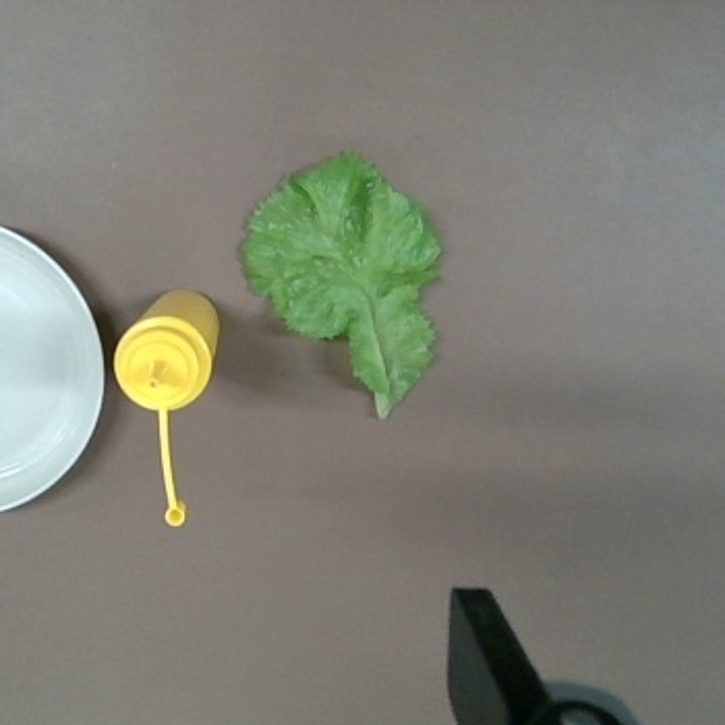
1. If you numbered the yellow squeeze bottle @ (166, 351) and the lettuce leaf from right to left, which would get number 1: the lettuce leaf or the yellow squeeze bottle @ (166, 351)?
the lettuce leaf
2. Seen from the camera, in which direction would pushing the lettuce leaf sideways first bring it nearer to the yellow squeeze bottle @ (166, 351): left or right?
left
